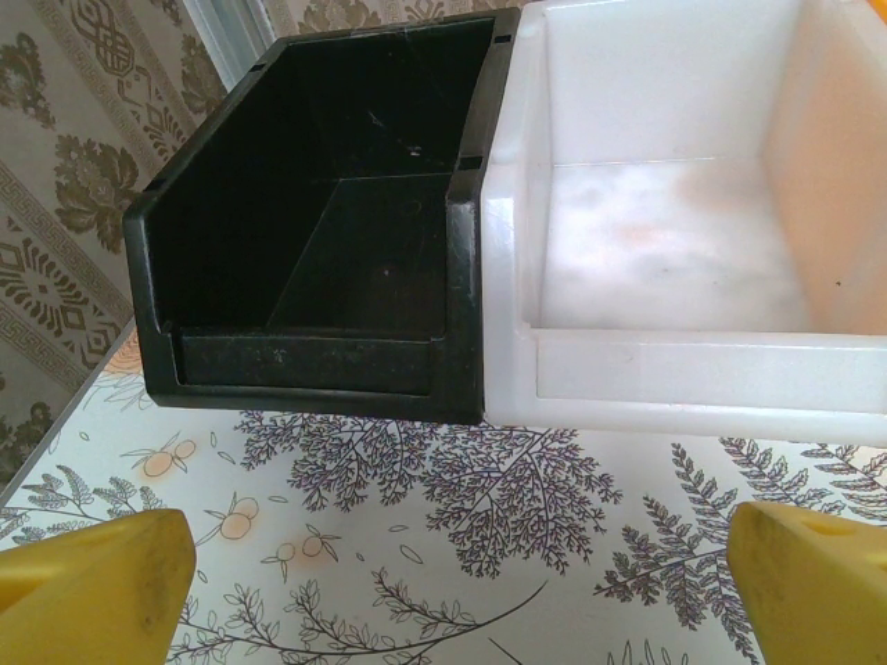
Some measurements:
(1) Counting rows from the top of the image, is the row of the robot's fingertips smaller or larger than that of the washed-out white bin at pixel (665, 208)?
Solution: The row number is larger for the robot's fingertips.
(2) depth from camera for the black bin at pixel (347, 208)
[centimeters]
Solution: 29 cm from the camera.
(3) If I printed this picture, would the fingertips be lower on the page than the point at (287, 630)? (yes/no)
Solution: No.
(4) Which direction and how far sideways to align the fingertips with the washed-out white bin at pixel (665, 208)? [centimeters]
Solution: Probably 10 cm right.
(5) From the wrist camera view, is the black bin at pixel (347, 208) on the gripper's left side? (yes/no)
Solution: Yes
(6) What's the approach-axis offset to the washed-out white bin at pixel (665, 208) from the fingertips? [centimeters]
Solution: About 18 cm, forward only.
